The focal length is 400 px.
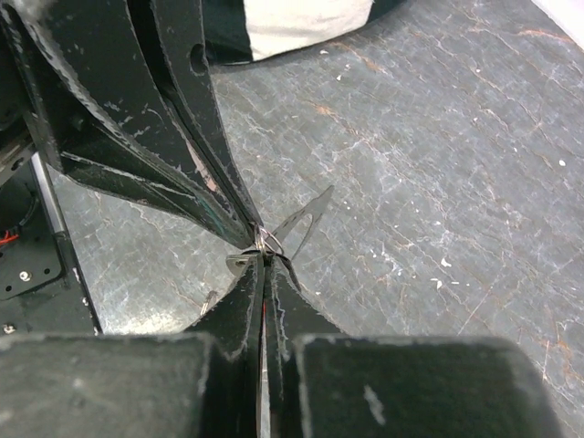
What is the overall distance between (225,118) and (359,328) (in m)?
0.292

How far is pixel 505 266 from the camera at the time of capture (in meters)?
0.433

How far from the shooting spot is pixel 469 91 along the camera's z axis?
1.705ft

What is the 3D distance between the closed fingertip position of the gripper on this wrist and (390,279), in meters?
0.297

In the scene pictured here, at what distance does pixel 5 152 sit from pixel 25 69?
0.193 ft

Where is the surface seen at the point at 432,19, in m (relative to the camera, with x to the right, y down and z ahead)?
(0.196, -0.280, 0.564)

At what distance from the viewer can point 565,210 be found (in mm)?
463

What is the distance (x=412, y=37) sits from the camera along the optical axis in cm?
55.0

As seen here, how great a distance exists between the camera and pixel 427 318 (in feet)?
1.337

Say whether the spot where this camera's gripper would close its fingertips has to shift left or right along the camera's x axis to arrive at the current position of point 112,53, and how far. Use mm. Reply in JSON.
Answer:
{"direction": "left", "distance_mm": 29}

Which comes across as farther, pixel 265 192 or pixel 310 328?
pixel 265 192

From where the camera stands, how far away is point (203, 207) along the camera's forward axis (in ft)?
0.485

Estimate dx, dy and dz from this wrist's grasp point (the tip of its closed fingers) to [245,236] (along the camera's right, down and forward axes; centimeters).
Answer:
(-0.8, -1.0, 1.1)

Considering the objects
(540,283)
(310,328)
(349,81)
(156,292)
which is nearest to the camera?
(310,328)

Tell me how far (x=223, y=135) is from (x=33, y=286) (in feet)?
1.187

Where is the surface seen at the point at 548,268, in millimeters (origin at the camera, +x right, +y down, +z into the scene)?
(274, 53, 436)

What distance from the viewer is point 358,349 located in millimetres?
33

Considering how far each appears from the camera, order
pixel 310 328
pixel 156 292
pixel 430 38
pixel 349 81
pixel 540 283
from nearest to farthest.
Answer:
1. pixel 310 328
2. pixel 156 292
3. pixel 540 283
4. pixel 349 81
5. pixel 430 38

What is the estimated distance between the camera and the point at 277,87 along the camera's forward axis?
0.506 meters

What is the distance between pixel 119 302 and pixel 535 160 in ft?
1.643

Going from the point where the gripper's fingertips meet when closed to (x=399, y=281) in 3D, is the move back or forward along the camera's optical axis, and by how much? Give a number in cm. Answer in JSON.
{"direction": "forward", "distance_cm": 27.1}

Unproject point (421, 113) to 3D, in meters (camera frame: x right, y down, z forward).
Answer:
(0.161, -0.132, 0.503)

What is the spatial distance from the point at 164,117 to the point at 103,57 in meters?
0.029

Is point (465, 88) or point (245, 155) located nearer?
point (245, 155)

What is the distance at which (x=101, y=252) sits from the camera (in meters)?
0.413

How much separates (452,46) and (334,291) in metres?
0.380

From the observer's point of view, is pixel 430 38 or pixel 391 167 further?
pixel 430 38
